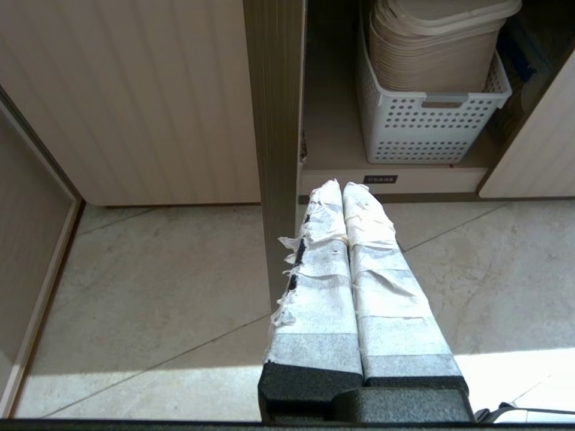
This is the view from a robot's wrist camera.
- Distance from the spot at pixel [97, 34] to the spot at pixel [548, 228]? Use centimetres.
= 94.4
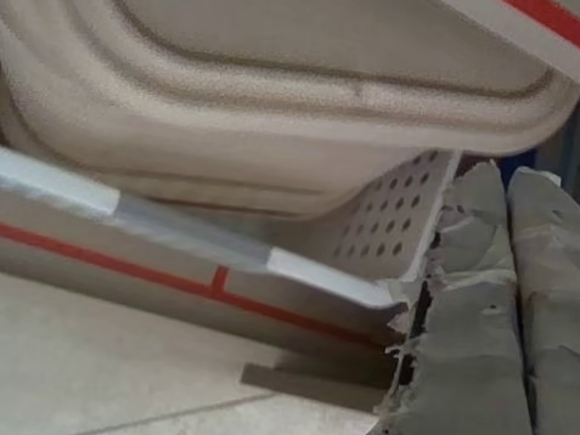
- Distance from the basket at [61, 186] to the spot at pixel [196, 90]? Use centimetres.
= 11.6
